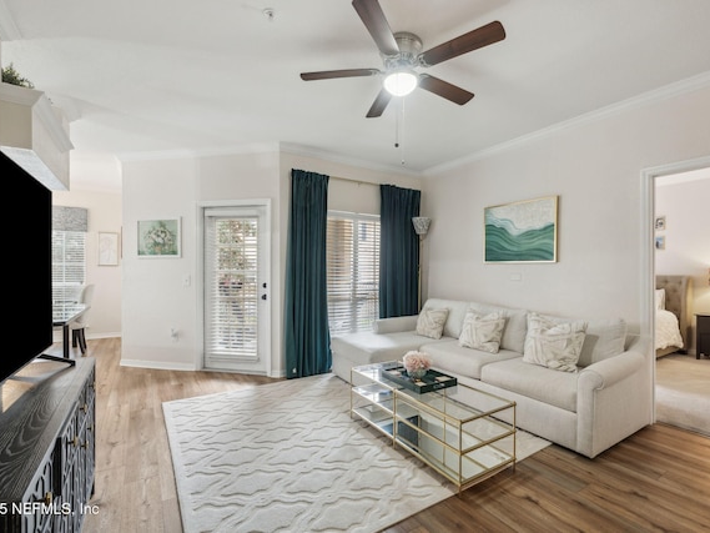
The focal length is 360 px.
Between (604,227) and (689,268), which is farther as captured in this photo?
(689,268)

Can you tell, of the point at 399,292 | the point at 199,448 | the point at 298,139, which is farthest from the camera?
the point at 399,292

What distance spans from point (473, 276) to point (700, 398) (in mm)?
2459

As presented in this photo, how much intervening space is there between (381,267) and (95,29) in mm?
3713

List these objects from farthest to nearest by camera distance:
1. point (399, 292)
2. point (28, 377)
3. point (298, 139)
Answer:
point (399, 292) → point (298, 139) → point (28, 377)

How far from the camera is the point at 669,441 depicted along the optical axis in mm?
2647

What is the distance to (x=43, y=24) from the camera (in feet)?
7.03

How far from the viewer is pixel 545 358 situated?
9.71ft

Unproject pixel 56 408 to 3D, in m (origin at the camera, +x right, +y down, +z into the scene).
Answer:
(-1.19, 0.57, 1.44)

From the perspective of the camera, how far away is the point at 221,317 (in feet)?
14.7

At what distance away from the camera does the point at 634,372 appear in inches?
106

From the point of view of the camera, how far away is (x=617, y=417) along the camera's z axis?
2557mm

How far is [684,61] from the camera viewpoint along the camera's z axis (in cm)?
243

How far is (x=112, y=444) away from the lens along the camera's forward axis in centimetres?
267

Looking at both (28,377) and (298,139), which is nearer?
(28,377)

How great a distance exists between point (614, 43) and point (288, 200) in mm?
3289

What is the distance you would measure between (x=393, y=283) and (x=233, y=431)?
9.45ft

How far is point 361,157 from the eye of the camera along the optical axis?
15.5ft

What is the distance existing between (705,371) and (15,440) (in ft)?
20.7

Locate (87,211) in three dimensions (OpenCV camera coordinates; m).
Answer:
(-4.79, -0.99, 6.45)

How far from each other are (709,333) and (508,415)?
162 inches

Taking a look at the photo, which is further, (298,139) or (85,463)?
(298,139)

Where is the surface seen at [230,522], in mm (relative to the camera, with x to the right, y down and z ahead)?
(-648, 1330, 1860)
